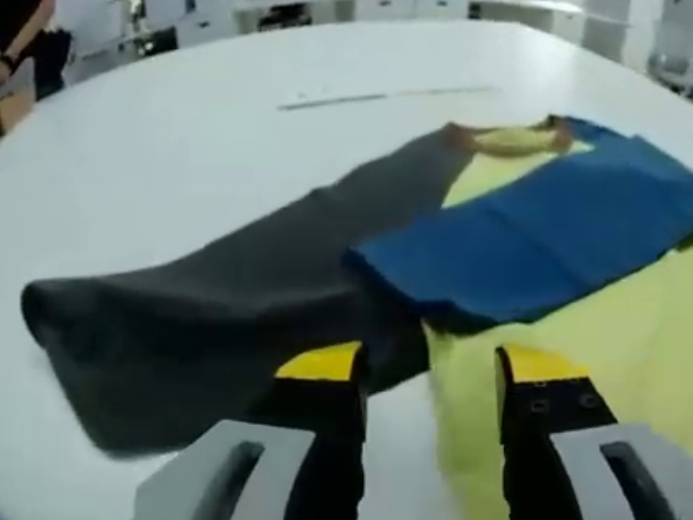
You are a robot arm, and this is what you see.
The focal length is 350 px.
* **depth at the white round table seen at x=185, y=142:** 335 mm
* **the spot at pixel x=423, y=68 depth value:** 446 mm
* **the thin pale strip seen at x=366, y=96 distance to camera:** 374 mm
* **camera range to the spot at pixel x=293, y=9:** 3945 mm
* **lens-to-grey sleeve seen at x=185, y=315 distance:** 172 mm
* **the blue sleeve seen at x=547, y=232 camera depth:** 186 mm
